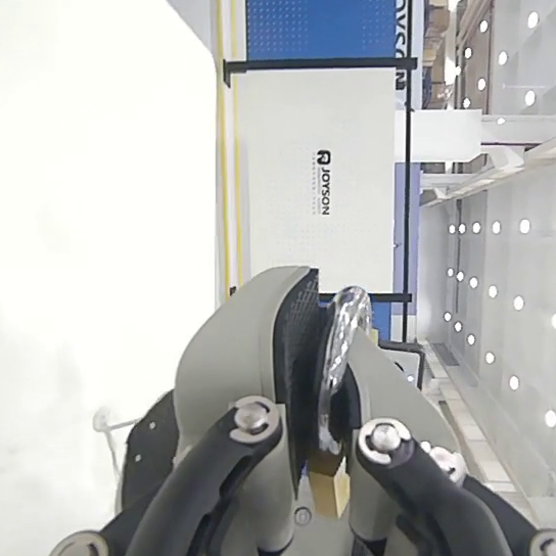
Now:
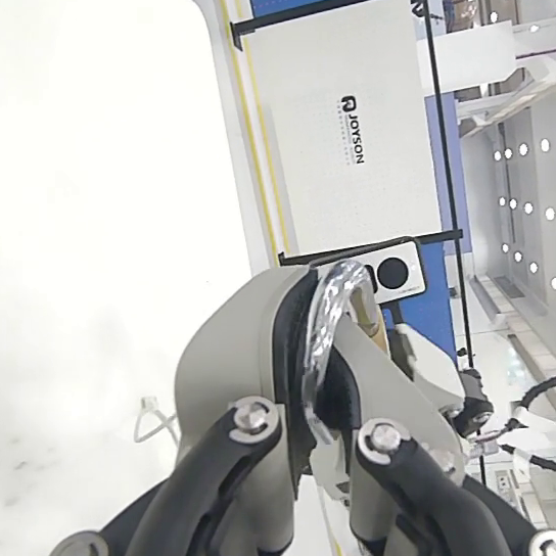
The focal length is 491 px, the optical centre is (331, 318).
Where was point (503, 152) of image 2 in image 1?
[457, 227]
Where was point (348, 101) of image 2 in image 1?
[323, 155]
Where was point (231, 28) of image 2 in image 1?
[224, 65]
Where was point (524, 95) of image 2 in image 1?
[484, 179]
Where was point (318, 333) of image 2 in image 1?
moved
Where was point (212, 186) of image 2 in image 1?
[195, 222]
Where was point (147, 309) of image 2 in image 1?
[119, 332]
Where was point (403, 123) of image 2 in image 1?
[371, 185]
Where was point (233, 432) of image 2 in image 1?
on the gripper
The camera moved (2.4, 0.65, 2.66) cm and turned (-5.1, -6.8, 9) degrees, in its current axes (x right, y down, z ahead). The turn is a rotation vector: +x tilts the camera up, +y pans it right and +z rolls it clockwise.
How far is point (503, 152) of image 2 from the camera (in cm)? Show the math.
Same point in image 1: (457, 227)
Lens distortion: small
With the camera's turn undone = (457, 227) rotated by (5.1, 6.8, -9) degrees = (504, 152)
Parallax in x = 504 − 503 = 1 px, too small to triangulate
Depth by eye ≈ 718.4 cm
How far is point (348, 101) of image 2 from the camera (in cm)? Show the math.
Same point in image 1: (323, 155)
Lens distortion: small
With the camera's turn undone = (323, 155) rotated by (5.1, 6.8, -9) degrees = (352, 103)
Parallax in x = 352 − 348 = 4 px, too small to triangulate
Depth by eye ≈ 259.4 cm
